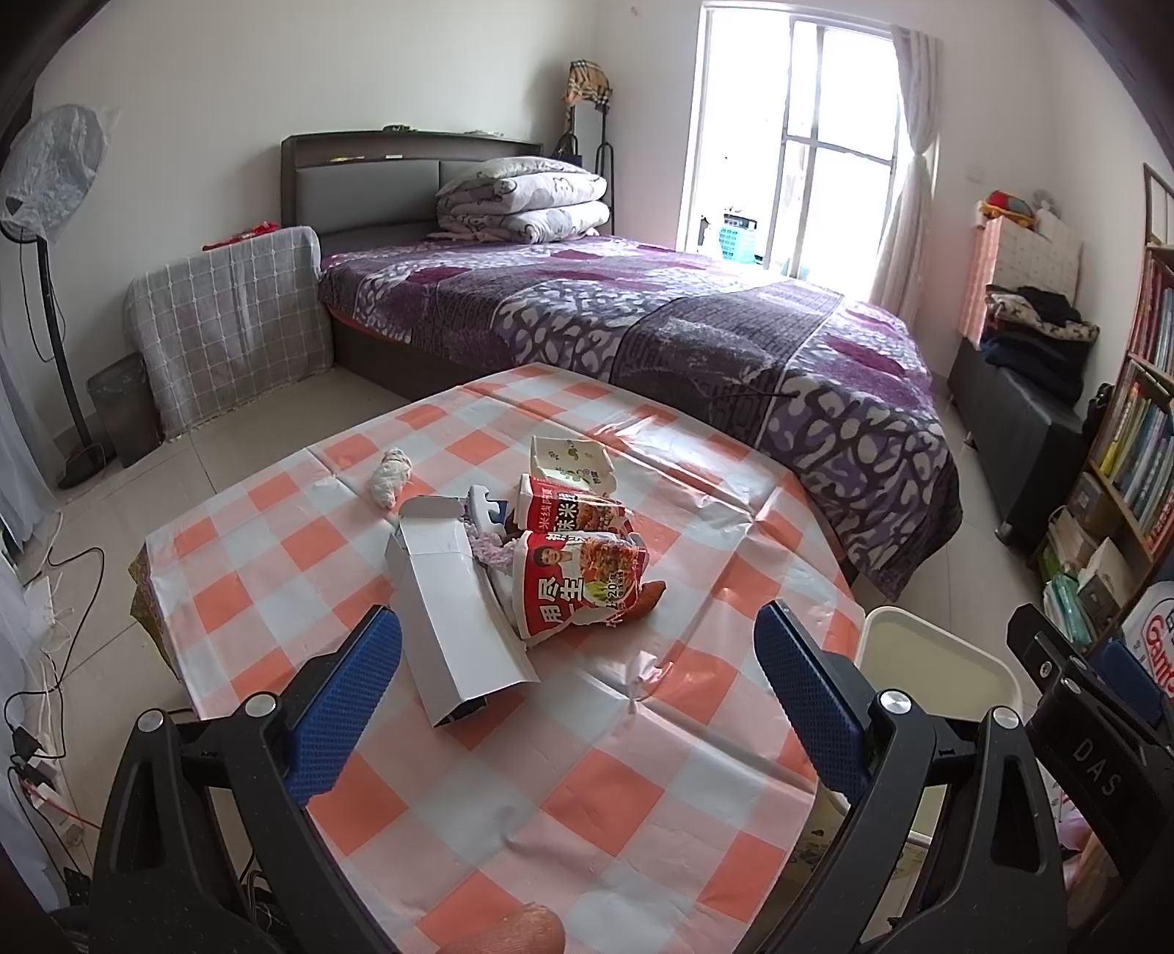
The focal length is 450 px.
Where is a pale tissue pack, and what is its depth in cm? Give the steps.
Position in the image: (573, 464)
Endpoints: (530, 448), (614, 474)
Apparent span = sqrt((614 - 530)^2 + (474 - 448)^2) = 88 px
Real span ≈ 8.8 cm
Distance = focal length * real span / apparent span = 450 * 8.8 / 88 = 45.0 cm
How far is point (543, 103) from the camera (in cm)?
194.7
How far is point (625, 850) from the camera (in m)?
0.20
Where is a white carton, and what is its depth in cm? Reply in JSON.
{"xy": [452, 613], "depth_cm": 26.6}
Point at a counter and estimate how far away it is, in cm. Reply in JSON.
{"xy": [632, 793], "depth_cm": 22.8}
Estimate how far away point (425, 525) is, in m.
0.32
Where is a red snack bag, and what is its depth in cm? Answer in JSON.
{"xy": [580, 591], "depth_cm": 28.0}
